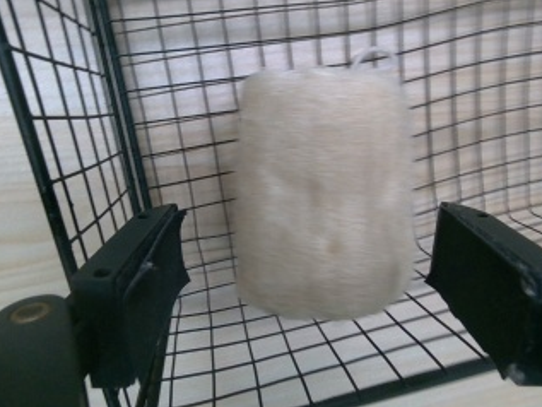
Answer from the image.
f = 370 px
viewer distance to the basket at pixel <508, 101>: 181mm.
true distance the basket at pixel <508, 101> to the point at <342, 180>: 127mm.
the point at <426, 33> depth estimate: 166mm.
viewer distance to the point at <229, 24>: 150mm.
